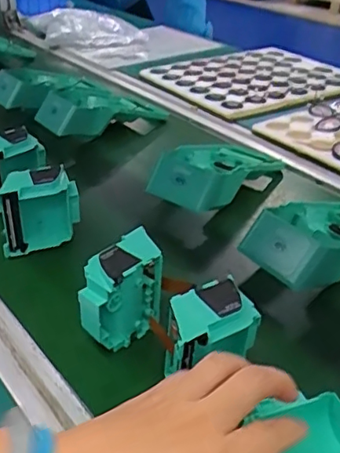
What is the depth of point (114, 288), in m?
0.415
